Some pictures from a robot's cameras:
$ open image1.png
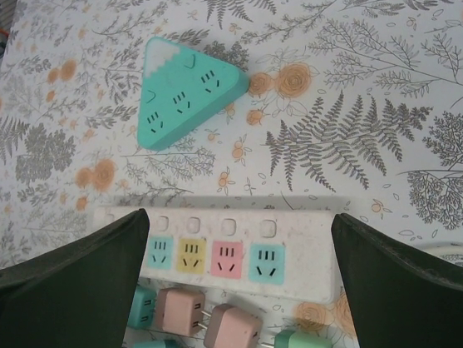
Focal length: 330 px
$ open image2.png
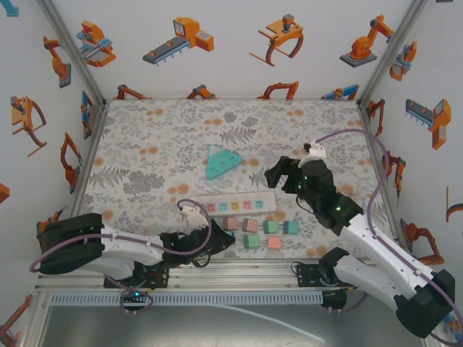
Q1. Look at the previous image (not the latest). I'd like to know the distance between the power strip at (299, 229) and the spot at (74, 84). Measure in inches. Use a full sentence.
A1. As the crow flies, the power strip at (299, 229) to the spot at (74, 84) is 18.0 inches.

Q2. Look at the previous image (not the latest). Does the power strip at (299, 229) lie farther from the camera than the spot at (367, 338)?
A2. yep

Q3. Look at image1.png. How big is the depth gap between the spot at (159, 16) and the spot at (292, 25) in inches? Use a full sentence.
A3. Subtracting the depth of the spot at (292, 25) from that of the spot at (159, 16) gives 4.4 inches.

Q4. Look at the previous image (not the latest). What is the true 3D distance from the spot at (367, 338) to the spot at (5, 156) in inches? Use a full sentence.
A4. Between the spot at (367, 338) and the spot at (5, 156), the distance is 26.9 inches.

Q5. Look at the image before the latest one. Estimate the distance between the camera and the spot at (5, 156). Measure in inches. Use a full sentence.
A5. The camera sees the spot at (5, 156) at a depth of 23.9 inches.

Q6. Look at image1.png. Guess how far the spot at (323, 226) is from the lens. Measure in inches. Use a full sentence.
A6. The z-distance from the camera to the spot at (323, 226) is 10.9 inches.

